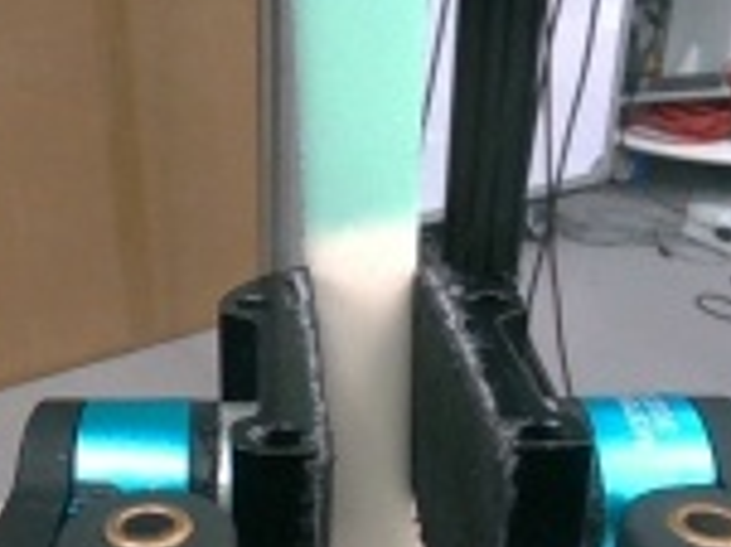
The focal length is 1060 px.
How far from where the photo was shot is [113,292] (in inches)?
75.80

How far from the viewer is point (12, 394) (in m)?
1.840

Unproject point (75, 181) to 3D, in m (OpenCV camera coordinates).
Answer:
(-0.509, -0.161, 1.804)

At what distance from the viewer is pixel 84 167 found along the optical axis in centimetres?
180.3

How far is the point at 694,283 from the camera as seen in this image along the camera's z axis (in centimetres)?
235.9

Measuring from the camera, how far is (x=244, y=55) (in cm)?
191.4

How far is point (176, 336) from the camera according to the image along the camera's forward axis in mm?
2044

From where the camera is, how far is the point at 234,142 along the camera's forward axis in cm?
196.9

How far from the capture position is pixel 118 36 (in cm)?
175.9

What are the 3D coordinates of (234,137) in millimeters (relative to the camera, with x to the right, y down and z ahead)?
(-248, -252, 1963)

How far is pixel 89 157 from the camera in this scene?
1.806 metres

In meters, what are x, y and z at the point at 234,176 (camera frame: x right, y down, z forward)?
(-0.253, -0.183, 1.995)
